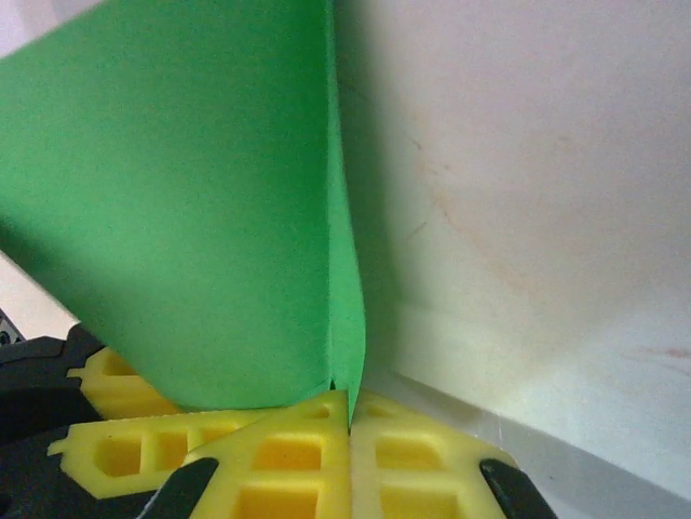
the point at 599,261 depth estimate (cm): 6
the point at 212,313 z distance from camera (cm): 9
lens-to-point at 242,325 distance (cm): 9
